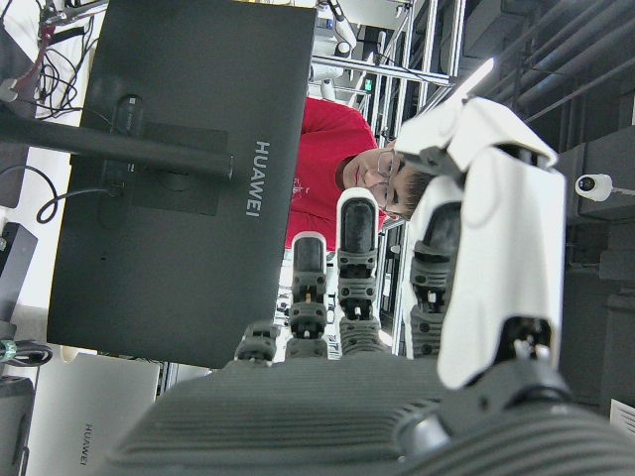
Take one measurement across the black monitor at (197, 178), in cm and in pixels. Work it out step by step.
Actual size ≈ 32.2 cm
Endpoints: (72, 161), (291, 192)
Size in the image = sqrt((291 - 72)^2 + (192 - 161)^2) = 221 px
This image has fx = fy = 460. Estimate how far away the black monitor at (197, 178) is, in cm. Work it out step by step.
Depth = focal length * actual size / size in the image = 460 * 32.2 / 221 = 67.0 cm
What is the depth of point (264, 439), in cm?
9.4
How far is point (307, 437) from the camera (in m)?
0.094
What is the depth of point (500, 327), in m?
0.097
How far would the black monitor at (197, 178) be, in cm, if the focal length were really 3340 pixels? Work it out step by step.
Depth = focal length * actual size / size in the image = 3340 * 32.2 / 221 = 486.6 cm
